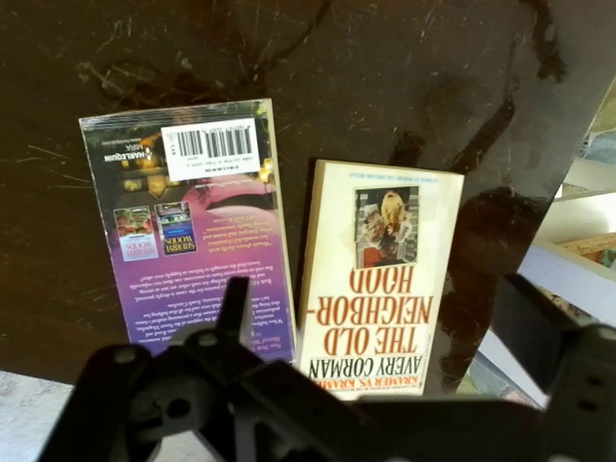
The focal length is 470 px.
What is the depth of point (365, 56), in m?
0.307
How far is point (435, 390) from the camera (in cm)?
39.4
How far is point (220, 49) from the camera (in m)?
0.288
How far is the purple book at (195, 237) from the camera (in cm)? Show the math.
Real size ≈ 10.8 cm
Opposite edges: (108, 246), (284, 228)
Apparent size = √((284 - 108)² + (246 - 228)²) = 177 px
Distance from the camera = focal length × real size / apparent size = 470 × 10.8 / 177 = 28.7 cm
